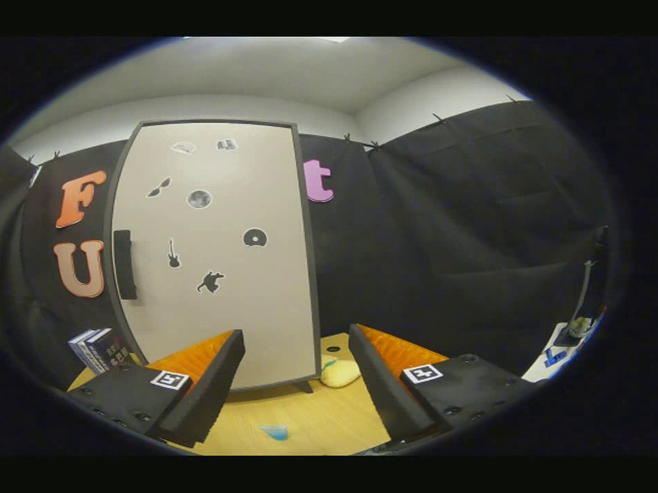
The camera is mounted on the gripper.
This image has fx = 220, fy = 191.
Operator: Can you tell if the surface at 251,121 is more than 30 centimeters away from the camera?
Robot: yes
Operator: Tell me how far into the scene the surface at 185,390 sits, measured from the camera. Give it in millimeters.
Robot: roughly 56 millimeters
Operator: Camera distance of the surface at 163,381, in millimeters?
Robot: roughly 54 millimeters
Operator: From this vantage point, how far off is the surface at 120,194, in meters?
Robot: roughly 0.252 meters
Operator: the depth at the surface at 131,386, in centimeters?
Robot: roughly 4.1 centimeters
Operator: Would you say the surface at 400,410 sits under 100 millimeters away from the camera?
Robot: yes
